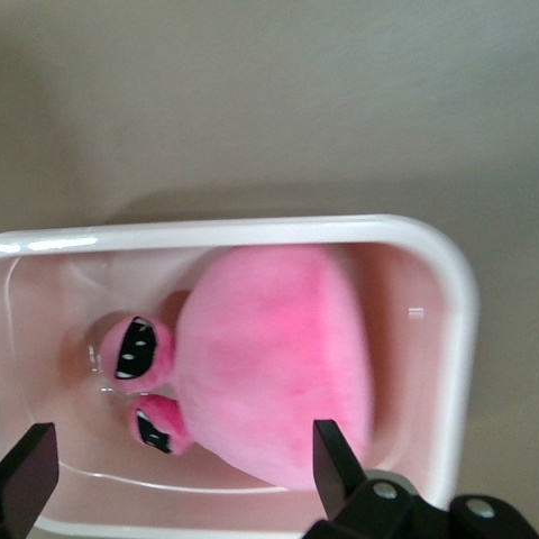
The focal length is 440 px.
Would the toy at (263, 358) remain out ahead of the end effector after it moves 7 centimetres forward? Reply YES or NO.
Answer: YES
From the end effector's own viewpoint, up or down to point at the box at (34, 298)?
Answer: Up
Where is the toy at (263, 358) left-right relative to the gripper fingers, and how far, in cm?
Answer: Right: 4.4 centimetres
